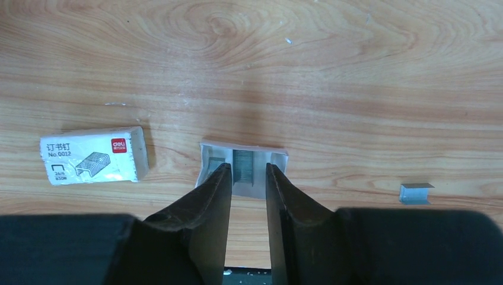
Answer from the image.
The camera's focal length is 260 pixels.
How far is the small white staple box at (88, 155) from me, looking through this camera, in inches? 5.7
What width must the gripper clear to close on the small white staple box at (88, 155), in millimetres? 31
